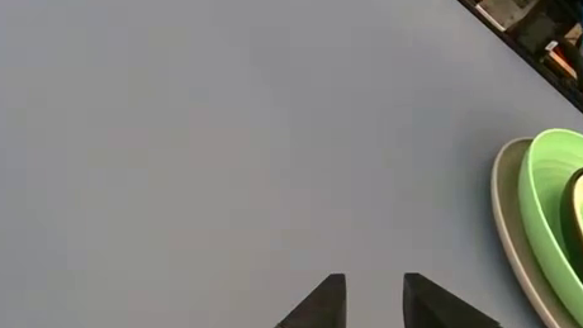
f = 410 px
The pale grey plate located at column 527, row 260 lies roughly 21.4 cm from the fingertips.
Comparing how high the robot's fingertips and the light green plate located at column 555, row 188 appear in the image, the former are lower.
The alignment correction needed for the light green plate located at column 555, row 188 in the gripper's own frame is 17.7 cm right and 3.9 cm down.
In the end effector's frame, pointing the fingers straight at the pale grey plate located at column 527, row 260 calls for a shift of 12.3 cm right and 6.9 cm down.
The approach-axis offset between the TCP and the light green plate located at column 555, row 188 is 24.0 cm.
